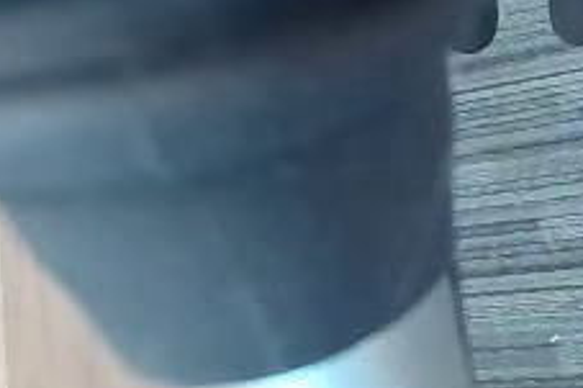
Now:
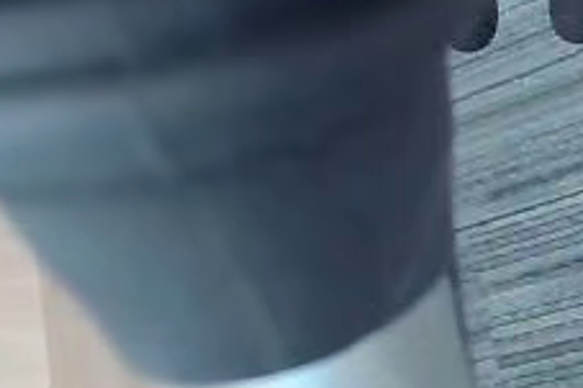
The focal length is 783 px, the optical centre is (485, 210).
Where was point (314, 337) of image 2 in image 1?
on the gripper
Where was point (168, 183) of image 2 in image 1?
on the gripper
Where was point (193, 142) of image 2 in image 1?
on the gripper
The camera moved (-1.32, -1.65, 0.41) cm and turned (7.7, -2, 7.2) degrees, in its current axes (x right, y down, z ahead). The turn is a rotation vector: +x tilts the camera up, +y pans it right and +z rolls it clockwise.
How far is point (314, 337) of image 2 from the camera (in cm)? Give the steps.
In image 1: it moves with the camera, so can't triangulate
Estimated depth ≈ 6.6 cm
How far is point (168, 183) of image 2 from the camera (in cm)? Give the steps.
In image 1: it moves with the camera, so can't triangulate
Estimated depth ≈ 5.8 cm
